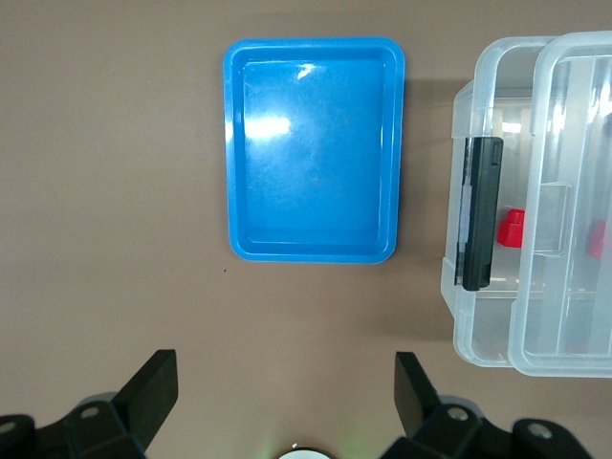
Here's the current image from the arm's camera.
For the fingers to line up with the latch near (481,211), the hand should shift 20.6 centimeters to the right.
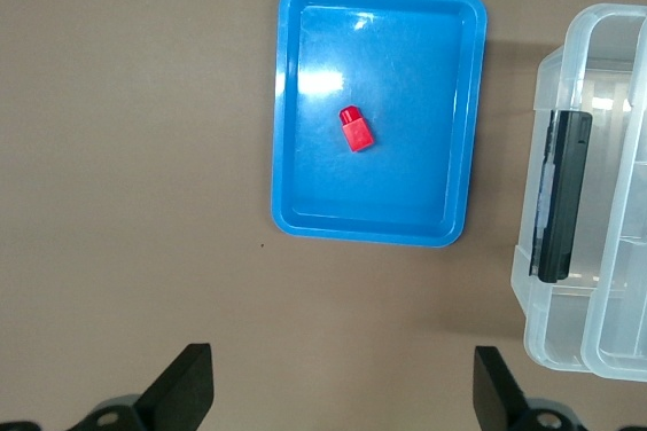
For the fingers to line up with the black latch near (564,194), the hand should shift 20.6 centimeters to the right.
